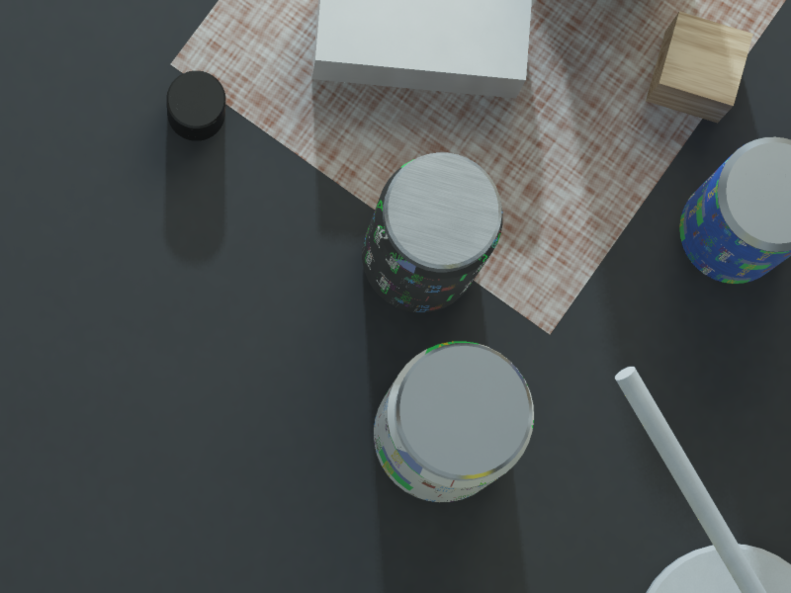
the cylinder at pixel (196, 105) camera distance - 1.5 meters
lens-to-can at pixel (742, 214) distance - 1.4 meters
the block at pixel (699, 67) z distance from camera - 1.5 meters
distance the can at pixel (742, 214) to pixel (382, 176) - 0.2 meters
camera depth of the jar at pixel (453, 421) - 1.4 meters
